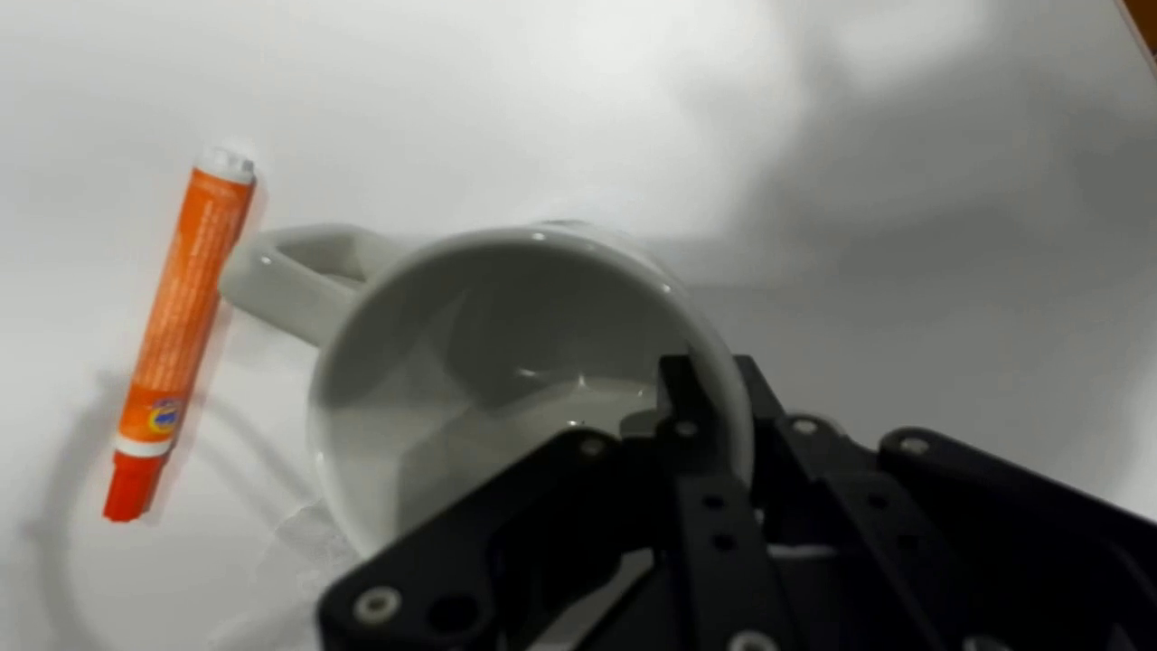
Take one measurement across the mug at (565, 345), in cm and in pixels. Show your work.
Physical size ≈ 9.2 cm
Opposite edges: (309, 396), (704, 318)
Apparent size = √((704 − 309)² + (396 − 318)²) = 403 px
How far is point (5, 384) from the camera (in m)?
0.229
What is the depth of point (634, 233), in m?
0.223
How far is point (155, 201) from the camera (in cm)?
21.7
